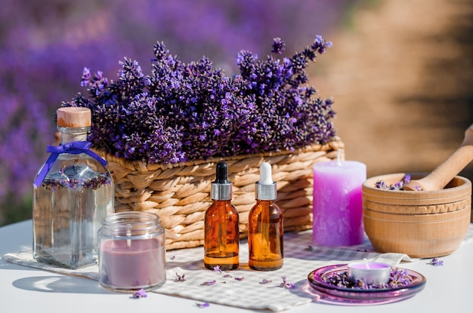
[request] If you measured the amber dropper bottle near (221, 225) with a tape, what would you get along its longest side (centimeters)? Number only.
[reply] 10.5
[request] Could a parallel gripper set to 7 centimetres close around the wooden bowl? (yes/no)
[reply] No.
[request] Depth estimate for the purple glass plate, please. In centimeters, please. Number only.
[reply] 104.3
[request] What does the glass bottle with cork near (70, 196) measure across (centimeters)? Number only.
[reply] 7.7
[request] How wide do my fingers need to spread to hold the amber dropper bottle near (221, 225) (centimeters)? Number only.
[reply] 3.3
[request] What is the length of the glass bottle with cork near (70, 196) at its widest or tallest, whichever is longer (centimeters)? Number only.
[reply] 15.7
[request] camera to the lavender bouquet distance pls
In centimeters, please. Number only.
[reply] 118.6
